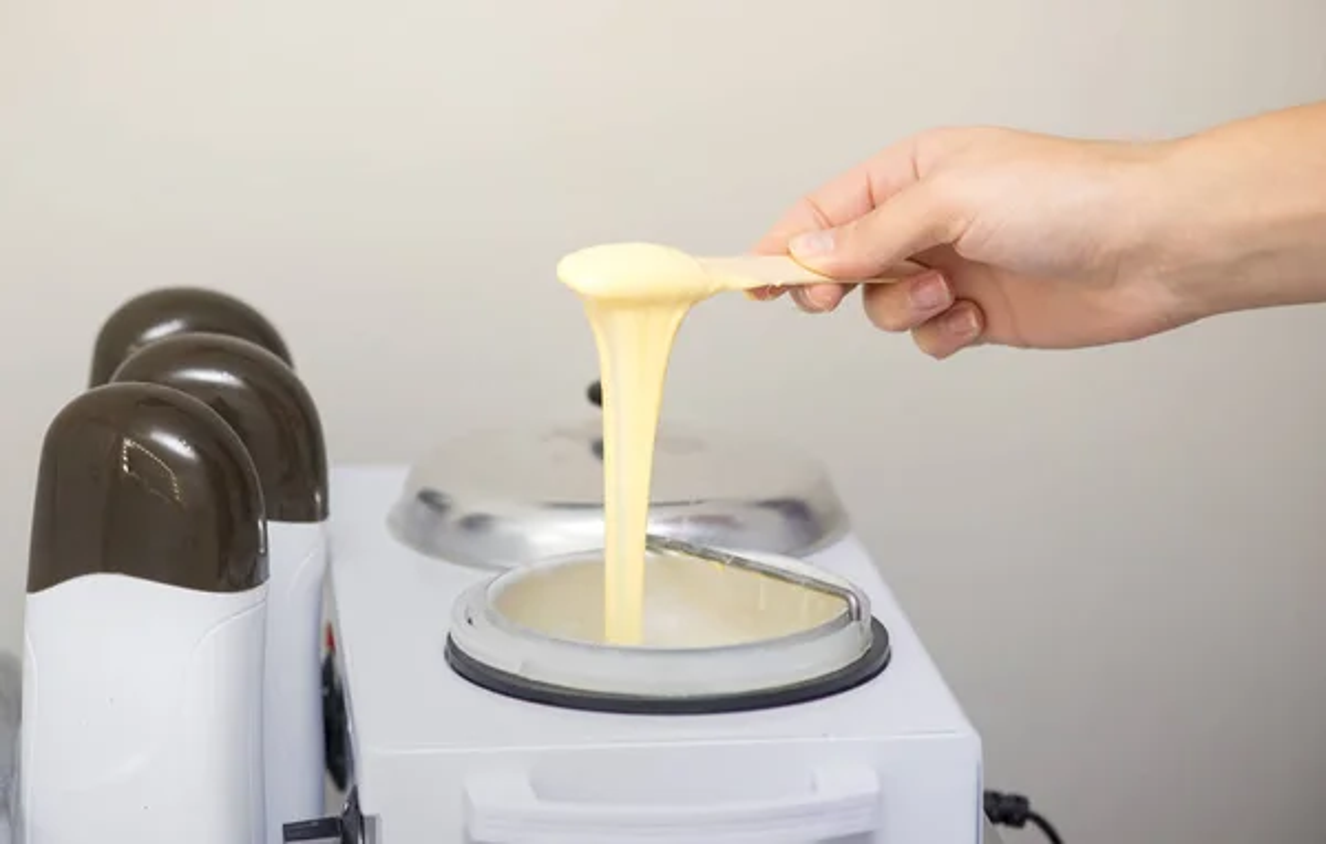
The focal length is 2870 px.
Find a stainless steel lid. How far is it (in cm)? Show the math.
Position in the image: (566, 496)
Edge pixels: (398, 500), (836, 496)
Size in the image = √((836 - 398)² + (500 - 496)²) = 438 px
Actual size ≈ 16.2 cm
Depth = focal length · actual size / size in the image = 2870 · 16.2 / 438 = 106.2 cm
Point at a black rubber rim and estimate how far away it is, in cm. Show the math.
Position in the image: (677, 708)
Edge pixels: (456, 672), (885, 668)
Size in the image = √((885 - 456)² + (672 - 668)²) = 429 px
Actual size ≈ 13.6 cm
Depth = focal length · actual size / size in the image = 2870 · 13.6 / 429 = 91.0 cm
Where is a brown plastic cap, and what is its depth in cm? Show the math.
Position in the image: (146, 496)
Edge pixels: (40, 467), (266, 529)
Size in the image = √((266 - 40)² + (529 - 467)²) = 234 px
Actual size ≈ 7.0 cm
Depth = focal length · actual size / size in the image = 2870 · 7.0 / 234 = 85.9 cm
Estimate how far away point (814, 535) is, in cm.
106.7
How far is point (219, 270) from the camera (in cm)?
127.2
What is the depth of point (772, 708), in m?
0.899
